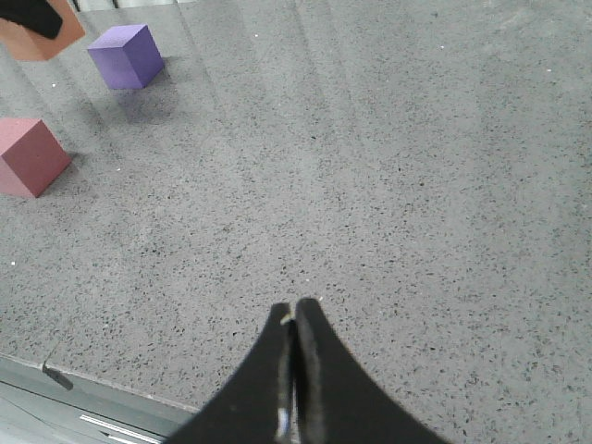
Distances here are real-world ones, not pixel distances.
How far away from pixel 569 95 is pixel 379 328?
0.288 m

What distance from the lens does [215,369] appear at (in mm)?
302

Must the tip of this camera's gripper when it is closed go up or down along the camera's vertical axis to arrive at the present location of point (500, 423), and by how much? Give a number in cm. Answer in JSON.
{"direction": "down", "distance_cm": 8.1}

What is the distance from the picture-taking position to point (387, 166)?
401 millimetres

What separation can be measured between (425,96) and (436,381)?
29.2 centimetres

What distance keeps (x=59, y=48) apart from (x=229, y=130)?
7.63 inches

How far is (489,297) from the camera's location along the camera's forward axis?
0.296 meters

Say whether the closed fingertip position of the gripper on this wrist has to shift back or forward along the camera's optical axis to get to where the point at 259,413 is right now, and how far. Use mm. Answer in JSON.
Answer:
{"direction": "back", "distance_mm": 49}

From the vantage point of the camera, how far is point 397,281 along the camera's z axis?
31.9 cm

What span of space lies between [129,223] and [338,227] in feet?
0.650

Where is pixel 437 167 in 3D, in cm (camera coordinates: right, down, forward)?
(12.2, -3.7, 38.7)

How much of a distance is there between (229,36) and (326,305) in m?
0.486

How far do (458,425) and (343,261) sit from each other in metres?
0.132

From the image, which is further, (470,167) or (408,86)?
(408,86)

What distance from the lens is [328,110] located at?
482 mm

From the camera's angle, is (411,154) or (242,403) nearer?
(242,403)

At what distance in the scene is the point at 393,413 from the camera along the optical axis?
0.067m

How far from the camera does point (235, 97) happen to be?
0.543 m

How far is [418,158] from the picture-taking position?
1.311 feet

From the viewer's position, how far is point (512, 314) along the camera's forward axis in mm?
285

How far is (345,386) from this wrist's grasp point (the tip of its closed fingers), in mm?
42

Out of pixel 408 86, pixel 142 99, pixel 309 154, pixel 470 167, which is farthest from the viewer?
pixel 142 99

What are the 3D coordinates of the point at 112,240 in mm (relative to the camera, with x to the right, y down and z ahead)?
(-164, 26, 414)

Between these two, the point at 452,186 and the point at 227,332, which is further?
the point at 452,186

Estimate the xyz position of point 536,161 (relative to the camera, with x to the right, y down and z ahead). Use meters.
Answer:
(0.195, -0.040, 0.367)

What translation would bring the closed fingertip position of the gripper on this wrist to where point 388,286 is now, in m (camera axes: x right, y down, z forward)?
(0.063, 0.020, 0.201)

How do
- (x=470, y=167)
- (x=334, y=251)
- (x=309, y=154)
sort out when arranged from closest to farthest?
(x=334, y=251)
(x=470, y=167)
(x=309, y=154)
